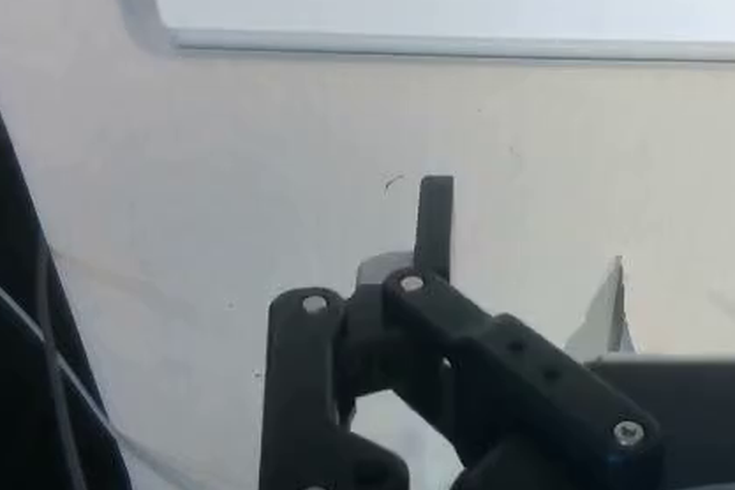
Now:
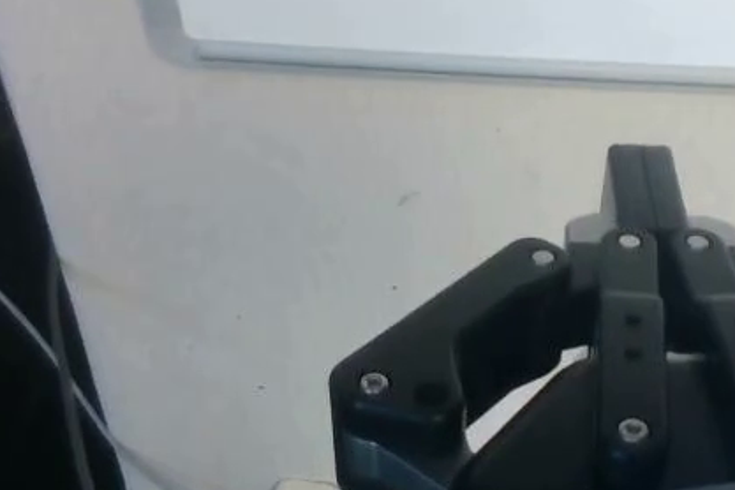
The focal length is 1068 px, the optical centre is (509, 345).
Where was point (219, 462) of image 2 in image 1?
[220, 451]
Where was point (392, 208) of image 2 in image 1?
[378, 193]
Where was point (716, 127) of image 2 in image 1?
[701, 103]
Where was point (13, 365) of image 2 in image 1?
[22, 358]
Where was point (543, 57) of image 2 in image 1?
[522, 35]
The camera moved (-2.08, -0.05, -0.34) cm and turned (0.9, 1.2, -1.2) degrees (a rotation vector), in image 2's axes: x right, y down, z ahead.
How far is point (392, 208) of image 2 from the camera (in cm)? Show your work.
Match in image 1: (378, 193)
Lens distortion: small
With the camera's turn undone = (378, 193) rotated by (-0.9, -1.2, 1.2) degrees = (359, 207)
Parallax in x = 359 − 392 = -33 px
Pixels from centre = 359 − 509 = -150 px
Depth = (focal length × move right − pixels from centre × move ahead) / parallax = (1068 × (-2.08) − (-150) × (-0.34)) / (-33) = (-2221.44 − 51) / (-33) = -2272.44 / (-33) = 68.9 cm
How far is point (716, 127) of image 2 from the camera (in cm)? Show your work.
Match in image 1: (701, 103)
Lens distortion: small
With the camera's turn undone = (701, 103) rotated by (-0.9, -1.2, 1.2) degrees = (682, 125)
Parallax in x = 682 − 716 = -34 px
Pixels from centre = 682 − 509 = 173 px
Depth = (focal length × move right − pixels from centre × move ahead) / parallax = (1068 × (-2.08) − 173 × (-0.34)) / (-34) = (-2221.44 − (-58.82)) / (-34) = -2162.62 / (-34) = 63.6 cm
